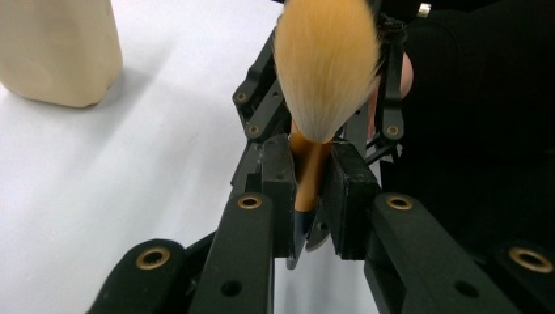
Point (x=289, y=293) closer than the orange-handled brush at (x=313, y=162)? Return a boolean.
Answer: False
distance from the orange-handled brush at (x=313, y=162) to point (x=170, y=88) (cm)?
Answer: 25.9cm.
Is point (x=454, y=124) nearer the camera than point (x=97, y=172), or is it the reverse?
Answer: Point (x=97, y=172).
How far is point (x=333, y=251) from where the picture was taken (cm)?
Answer: 24.9cm.
Is the separation between point (x=170, y=88) and the camera under 20cm? Return a boolean.
Answer: False
